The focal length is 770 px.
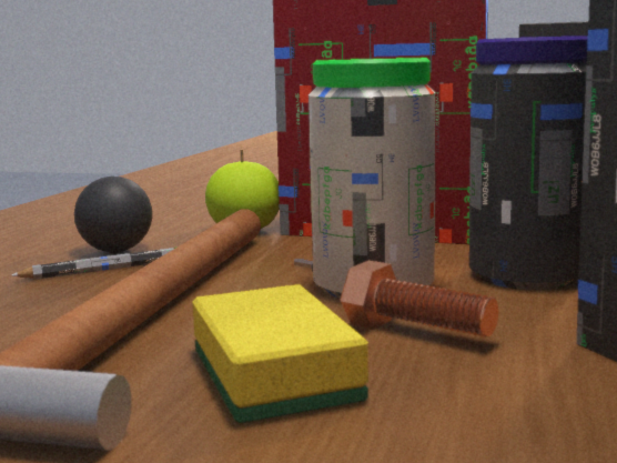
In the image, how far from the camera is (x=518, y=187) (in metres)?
0.447

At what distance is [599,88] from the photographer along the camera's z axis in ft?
1.117

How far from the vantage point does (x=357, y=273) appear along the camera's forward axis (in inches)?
15.77

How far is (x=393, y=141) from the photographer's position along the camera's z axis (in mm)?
423

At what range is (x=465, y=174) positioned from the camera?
1.855 feet

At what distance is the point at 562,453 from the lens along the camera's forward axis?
0.904ft

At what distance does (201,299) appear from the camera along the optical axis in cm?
37.3

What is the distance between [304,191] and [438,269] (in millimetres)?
142

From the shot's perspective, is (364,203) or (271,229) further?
(271,229)

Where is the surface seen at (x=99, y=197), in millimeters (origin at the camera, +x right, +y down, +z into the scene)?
(-149, -25, 554)

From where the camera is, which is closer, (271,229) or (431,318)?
(431,318)

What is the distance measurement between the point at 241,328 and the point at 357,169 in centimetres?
13.4

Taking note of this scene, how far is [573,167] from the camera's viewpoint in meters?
0.445

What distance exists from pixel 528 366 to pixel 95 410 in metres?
0.190

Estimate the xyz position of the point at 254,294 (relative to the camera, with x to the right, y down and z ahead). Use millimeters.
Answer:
(-26, 31, 378)

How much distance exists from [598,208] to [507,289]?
12.5 centimetres
